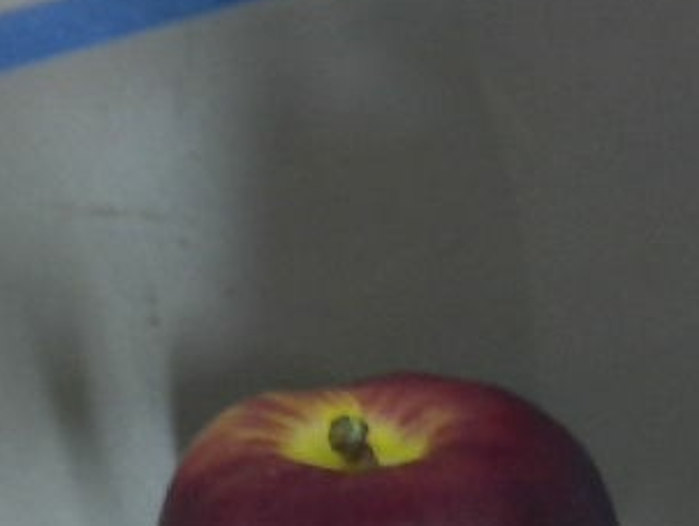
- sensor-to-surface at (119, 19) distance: 16.4 centimeters
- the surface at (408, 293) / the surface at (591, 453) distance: 4.1 centimeters
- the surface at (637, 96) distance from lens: 17.3 centimeters
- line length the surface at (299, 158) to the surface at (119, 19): 3.5 centimeters
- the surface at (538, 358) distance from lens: 17.8 centimeters
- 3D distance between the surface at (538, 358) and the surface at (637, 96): 4.4 centimeters
